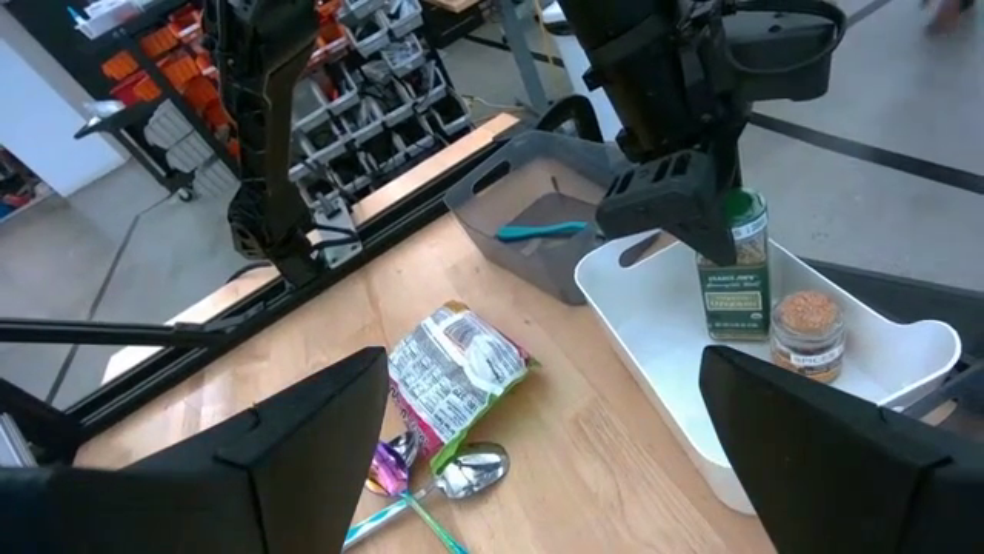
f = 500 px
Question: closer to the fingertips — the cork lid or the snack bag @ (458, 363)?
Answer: cork lid

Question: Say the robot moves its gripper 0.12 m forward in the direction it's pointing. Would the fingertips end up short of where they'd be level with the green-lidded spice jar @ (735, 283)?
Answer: yes

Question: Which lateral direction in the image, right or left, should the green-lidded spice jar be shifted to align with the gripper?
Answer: left

